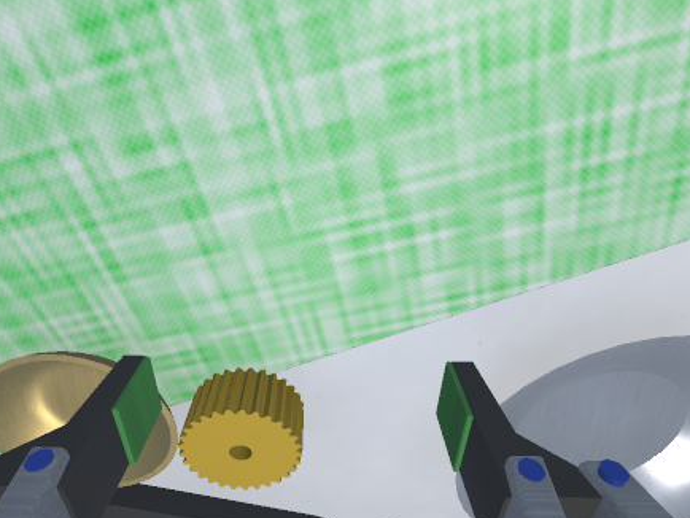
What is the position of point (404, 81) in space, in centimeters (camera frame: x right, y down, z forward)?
(1.8, -5.3, 12.2)

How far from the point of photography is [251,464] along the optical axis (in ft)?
0.541

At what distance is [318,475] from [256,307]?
111 mm

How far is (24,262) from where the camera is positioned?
0.462ft

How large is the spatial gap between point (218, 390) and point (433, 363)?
0.305 feet

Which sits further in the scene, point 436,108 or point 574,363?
point 574,363

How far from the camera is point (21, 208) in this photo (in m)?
0.132

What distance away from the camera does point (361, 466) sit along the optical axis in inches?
8.09

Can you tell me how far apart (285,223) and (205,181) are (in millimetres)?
30

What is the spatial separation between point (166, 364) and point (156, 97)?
108mm

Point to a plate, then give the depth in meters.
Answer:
(639, 418), 0.193 meters

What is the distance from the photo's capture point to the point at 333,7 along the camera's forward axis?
0.112 m

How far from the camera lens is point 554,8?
116 millimetres

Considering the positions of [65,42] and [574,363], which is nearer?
[65,42]

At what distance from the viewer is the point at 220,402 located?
0.154 meters

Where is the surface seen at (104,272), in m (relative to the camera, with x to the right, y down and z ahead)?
(-0.091, 0.005, 0.145)

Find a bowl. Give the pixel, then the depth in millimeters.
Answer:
(51, 401), 167 millimeters

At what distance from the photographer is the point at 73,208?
13.3 centimetres

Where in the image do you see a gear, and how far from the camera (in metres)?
(247, 421), 0.153 metres
